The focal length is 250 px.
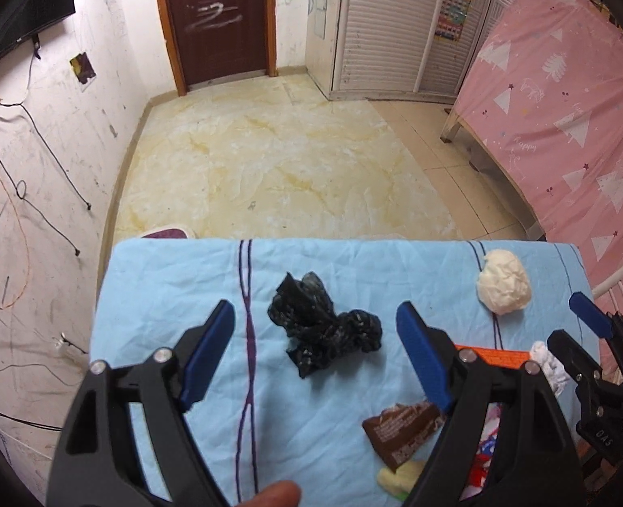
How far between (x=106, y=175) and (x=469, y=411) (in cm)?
158.4

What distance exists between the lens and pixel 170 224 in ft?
3.533

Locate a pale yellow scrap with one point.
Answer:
(396, 477)

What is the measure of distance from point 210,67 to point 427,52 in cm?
180.0

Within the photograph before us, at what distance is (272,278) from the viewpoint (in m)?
0.179

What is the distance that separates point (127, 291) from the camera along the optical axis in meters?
0.164

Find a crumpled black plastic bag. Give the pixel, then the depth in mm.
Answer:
(323,332), 134 mm

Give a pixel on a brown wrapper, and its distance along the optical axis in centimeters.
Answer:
[400,433], 12.1 centimeters

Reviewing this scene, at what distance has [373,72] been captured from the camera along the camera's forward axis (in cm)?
144.8

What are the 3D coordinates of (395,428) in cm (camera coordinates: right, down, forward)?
(5.2, 11.0, 12.2)

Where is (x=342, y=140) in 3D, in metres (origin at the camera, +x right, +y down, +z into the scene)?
(0.184, -0.684, 1.396)

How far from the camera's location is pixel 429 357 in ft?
0.261

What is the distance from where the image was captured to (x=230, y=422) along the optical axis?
131mm

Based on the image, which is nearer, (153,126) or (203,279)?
(203,279)

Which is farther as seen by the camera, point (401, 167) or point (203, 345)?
point (401, 167)

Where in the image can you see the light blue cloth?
[169, 295]

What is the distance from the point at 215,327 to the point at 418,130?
1.863 meters

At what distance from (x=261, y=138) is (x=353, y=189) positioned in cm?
65.2

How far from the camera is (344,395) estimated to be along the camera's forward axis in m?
0.145

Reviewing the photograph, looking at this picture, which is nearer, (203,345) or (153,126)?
(203,345)

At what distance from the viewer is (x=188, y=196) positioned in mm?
1161
